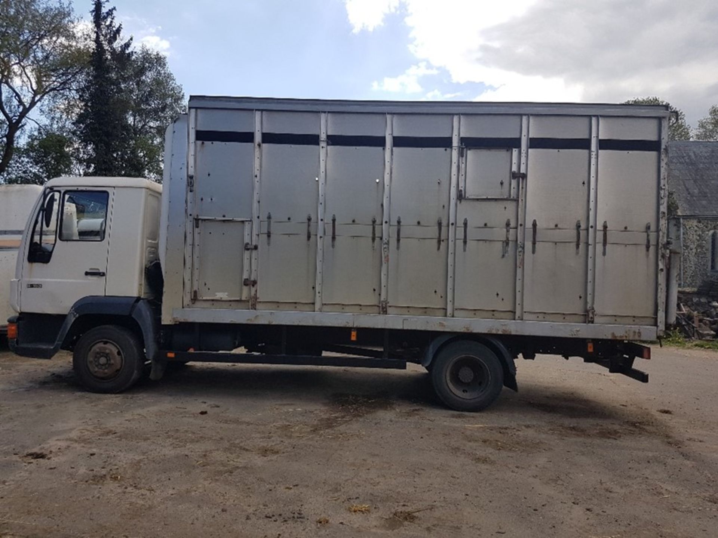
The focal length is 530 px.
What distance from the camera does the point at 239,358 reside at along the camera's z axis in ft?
22.6

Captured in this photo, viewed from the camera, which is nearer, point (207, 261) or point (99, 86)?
point (207, 261)

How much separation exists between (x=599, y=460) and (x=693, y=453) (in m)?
1.18

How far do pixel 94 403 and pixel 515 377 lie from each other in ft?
18.6

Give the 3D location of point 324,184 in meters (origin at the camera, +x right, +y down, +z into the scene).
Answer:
(-0.43, -1.06, 6.61)

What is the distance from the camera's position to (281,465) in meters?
4.80

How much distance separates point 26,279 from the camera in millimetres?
6961

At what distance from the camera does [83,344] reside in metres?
6.90

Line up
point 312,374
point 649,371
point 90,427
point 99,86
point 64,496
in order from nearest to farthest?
point 64,496, point 90,427, point 312,374, point 649,371, point 99,86

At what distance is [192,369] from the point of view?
350 inches

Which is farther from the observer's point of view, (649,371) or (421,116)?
(649,371)

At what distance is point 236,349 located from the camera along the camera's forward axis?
23.8 feet

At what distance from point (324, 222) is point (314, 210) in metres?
0.20

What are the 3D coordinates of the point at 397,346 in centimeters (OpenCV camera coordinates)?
(50, 102, 688)

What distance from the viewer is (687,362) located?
11.9 metres

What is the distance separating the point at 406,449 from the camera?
5289mm

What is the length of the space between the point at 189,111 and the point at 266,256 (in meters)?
2.09

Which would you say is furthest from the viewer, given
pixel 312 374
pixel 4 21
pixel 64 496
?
pixel 4 21

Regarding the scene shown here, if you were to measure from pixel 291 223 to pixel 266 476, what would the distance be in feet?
10.3

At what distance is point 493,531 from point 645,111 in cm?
524

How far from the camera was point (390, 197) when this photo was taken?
6559 mm

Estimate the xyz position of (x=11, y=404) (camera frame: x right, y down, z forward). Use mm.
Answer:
(-4356, 1699, 6617)
